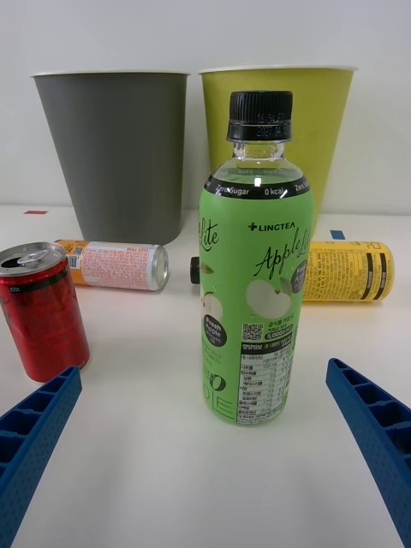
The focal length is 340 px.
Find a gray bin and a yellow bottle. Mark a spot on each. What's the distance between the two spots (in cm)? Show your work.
Gray bin: at (115, 150), depth: about 40.4 cm
Yellow bottle: at (342, 270), depth: about 33.1 cm
Gap across the image: about 28.5 cm
Depth gap = 40.4 - 33.1 = 7.3 cm
Total distance = sqrt(gap across the image^2 + depth gap^2) = sqrt(28.5^2 + 7.3^2) = 29.4 cm
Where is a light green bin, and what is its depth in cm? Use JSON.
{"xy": [316, 129], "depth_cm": 40.4}
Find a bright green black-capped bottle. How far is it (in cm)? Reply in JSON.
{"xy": [249, 291], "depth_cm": 17.6}
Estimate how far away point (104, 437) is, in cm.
23.1
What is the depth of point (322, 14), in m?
0.46
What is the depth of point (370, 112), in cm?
52.0
